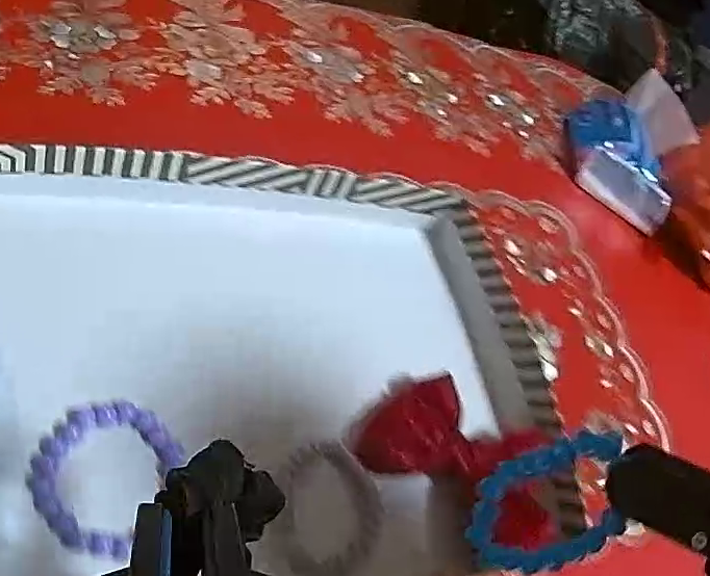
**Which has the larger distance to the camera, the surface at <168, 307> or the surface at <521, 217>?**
Comparing the surface at <168, 307> with the surface at <521, 217>, the object at greater depth is the surface at <521, 217>.

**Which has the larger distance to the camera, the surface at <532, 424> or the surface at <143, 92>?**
Comparing the surface at <532, 424> with the surface at <143, 92>, the object at greater depth is the surface at <143, 92>.

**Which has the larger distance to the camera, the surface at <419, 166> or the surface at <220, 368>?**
Comparing the surface at <419, 166> with the surface at <220, 368>, the object at greater depth is the surface at <419, 166>.

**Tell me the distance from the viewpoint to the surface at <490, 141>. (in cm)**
The camera sees the surface at <490, 141> at a depth of 56.1 cm.

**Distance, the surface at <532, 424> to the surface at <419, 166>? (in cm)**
In the real scene, the surface at <532, 424> and the surface at <419, 166> are separated by 22.1 cm, point to point.

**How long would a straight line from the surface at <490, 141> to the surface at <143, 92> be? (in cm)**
Between the surface at <490, 141> and the surface at <143, 92>, the distance is 30.5 cm.

